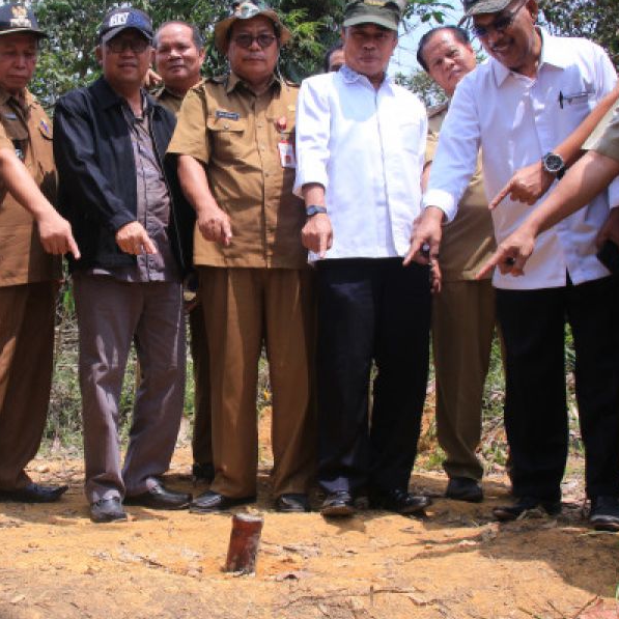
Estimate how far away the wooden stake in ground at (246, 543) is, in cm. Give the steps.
Edges: (249, 512), (239, 574)
Actual span ≈ 21.4 cm
Span in the image = √((249 - 239)² + (574 - 512)²) = 63 px
Focal length ≈ 970 px
Depth = focal length × actual span / span in the image = 970 × 21.4 / 63 = 329.5 cm
